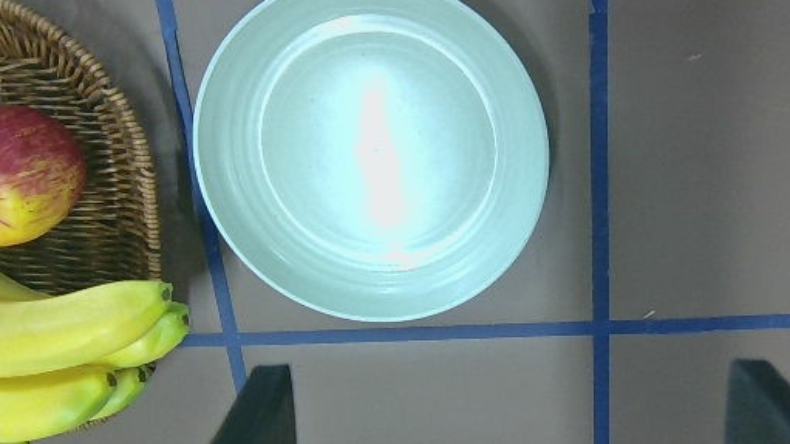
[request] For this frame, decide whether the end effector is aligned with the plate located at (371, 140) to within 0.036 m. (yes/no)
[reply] no
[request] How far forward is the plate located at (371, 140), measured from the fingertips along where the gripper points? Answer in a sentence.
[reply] The approach-axis offset between the TCP and the plate located at (371, 140) is 25.7 cm.
